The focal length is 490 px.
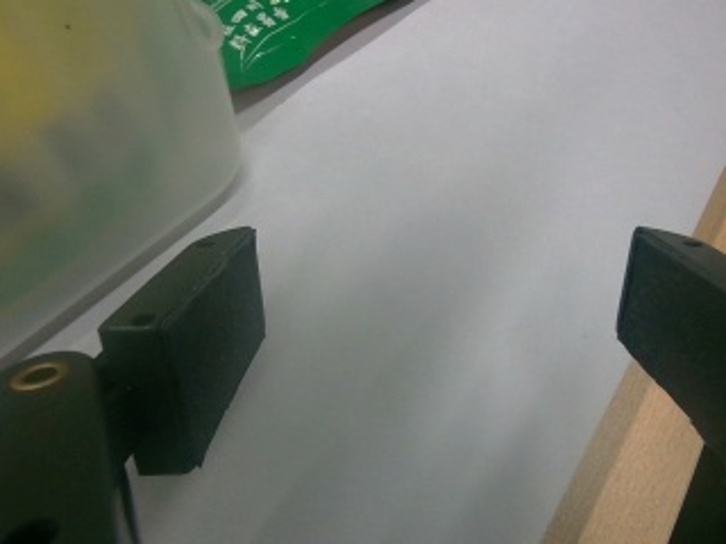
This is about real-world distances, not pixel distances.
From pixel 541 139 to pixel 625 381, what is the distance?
0.317ft

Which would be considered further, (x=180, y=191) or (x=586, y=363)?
(x=180, y=191)

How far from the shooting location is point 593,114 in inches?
7.41

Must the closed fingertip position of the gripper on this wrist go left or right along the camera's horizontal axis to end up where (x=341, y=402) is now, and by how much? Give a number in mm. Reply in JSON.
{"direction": "left", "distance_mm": 20}

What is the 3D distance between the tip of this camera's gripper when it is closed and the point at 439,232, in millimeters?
55

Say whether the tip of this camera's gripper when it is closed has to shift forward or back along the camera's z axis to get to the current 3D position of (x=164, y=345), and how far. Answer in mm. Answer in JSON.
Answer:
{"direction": "back", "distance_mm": 33}

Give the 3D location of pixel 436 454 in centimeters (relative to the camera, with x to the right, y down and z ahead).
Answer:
(1.8, 4.5, 12.1)

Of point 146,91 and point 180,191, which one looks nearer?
point 146,91

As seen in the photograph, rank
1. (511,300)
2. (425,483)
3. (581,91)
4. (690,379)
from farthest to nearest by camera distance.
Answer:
(581,91), (511,300), (425,483), (690,379)

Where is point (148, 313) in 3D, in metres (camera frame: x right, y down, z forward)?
(-0.031, 0.006, 0.076)

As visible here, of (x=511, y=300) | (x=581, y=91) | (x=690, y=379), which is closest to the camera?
(x=690, y=379)

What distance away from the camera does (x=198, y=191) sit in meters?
0.163

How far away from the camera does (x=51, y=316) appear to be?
0.147 metres

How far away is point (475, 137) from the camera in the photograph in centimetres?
18.4

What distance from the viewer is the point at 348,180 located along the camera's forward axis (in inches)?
6.90

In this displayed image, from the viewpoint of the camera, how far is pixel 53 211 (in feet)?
0.424

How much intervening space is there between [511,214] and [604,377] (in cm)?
6.1

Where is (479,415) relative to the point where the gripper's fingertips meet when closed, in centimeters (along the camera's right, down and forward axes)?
(1.6, 4.2, 1.8)

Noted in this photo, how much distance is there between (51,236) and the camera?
0.436ft

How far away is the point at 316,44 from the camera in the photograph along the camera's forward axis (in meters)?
0.210

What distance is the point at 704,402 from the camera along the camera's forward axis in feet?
0.249

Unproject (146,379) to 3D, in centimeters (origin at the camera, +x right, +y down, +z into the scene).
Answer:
(-3.1, 1.6, 7.5)

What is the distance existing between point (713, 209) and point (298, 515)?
170 mm

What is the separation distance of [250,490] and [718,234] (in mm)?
180

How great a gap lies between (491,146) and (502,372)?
91mm

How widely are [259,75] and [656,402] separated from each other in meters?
0.183

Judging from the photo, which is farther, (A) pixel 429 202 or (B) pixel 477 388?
(A) pixel 429 202
